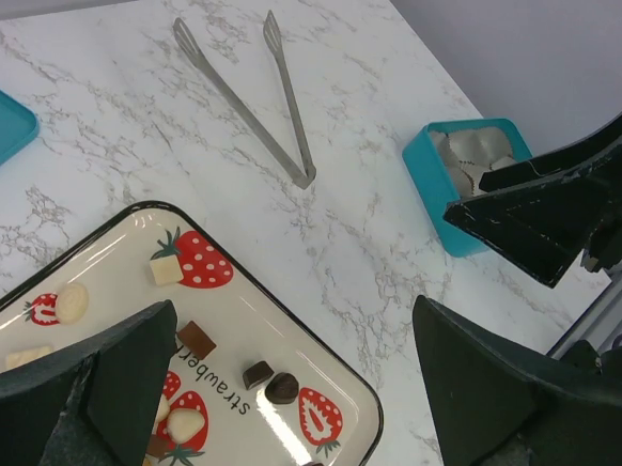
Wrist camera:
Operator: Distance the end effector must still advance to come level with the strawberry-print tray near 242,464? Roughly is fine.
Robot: 2 cm
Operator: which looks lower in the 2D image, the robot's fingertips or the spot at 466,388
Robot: the spot at 466,388
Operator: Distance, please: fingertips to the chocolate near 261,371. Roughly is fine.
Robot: 27 cm
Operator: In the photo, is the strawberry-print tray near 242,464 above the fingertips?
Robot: no
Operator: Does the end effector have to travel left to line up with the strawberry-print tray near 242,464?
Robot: yes
